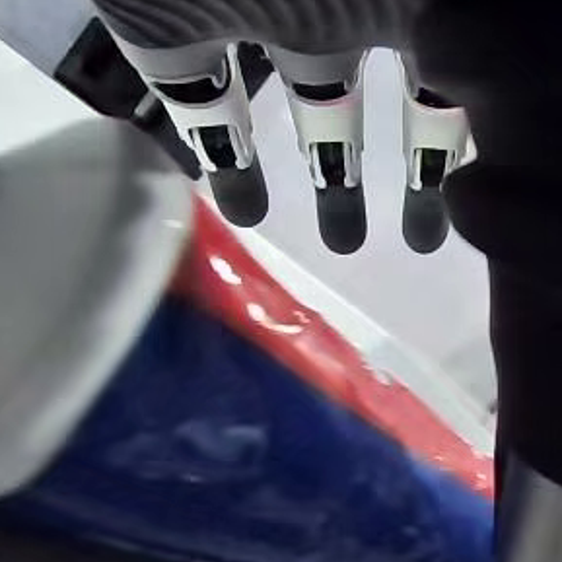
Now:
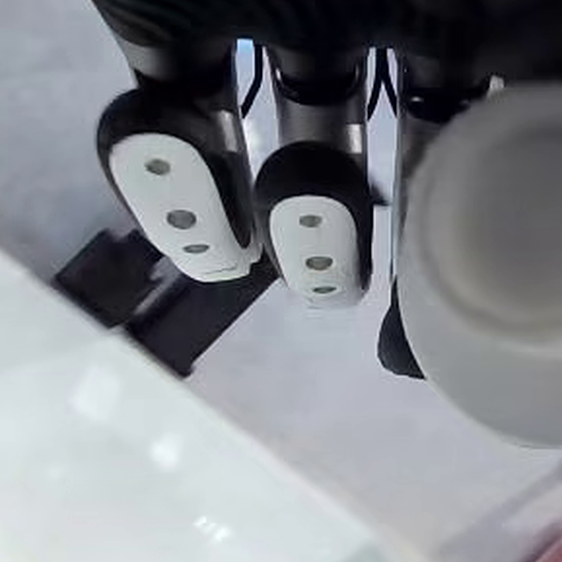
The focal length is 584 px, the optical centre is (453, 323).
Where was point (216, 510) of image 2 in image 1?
hidden
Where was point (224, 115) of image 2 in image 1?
on the gripper
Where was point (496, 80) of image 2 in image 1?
on the gripper
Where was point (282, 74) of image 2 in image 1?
on the gripper
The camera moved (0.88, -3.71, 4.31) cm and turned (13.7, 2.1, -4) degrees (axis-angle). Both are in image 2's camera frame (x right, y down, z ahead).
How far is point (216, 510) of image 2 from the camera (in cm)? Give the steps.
Match in image 1: hidden, so can't triangulate
Depth by eye ≈ 35.8 cm
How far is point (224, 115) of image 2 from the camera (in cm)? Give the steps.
Match in image 1: it moves with the camera, so can't triangulate
Depth by eye ≈ 9.6 cm
